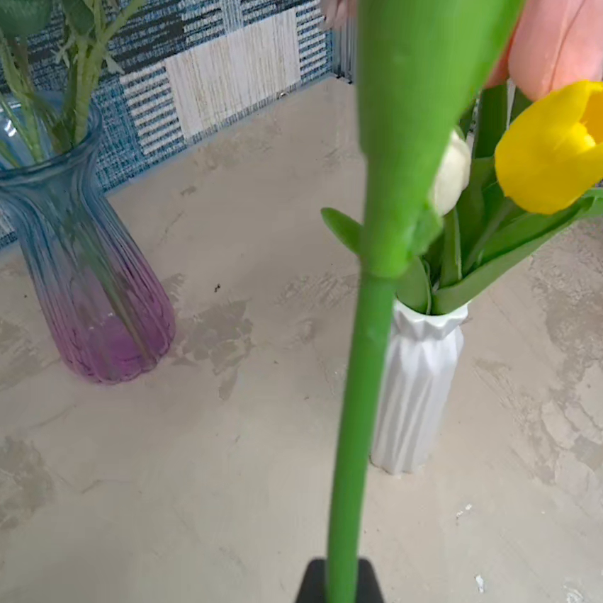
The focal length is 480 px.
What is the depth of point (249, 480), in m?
0.397
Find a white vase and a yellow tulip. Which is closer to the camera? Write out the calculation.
White vase: pixel (427, 339), depth: about 27.7 cm
Yellow tulip: pixel (569, 138), depth: about 14.4 cm
Comparison: 14.4 < 27.7
Answer: yellow tulip
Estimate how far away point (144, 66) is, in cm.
63.3
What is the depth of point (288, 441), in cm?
42.0
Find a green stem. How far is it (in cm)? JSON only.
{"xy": [351, 480], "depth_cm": 6.8}
